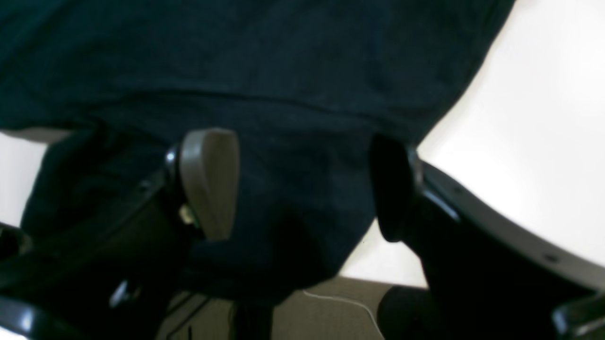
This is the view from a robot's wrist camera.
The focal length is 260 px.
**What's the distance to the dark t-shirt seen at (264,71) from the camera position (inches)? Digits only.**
7.1

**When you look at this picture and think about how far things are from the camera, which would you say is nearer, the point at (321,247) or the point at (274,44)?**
point at (321,247)

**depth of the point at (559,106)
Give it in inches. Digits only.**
6.7

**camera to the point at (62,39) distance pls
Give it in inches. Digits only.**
7.4

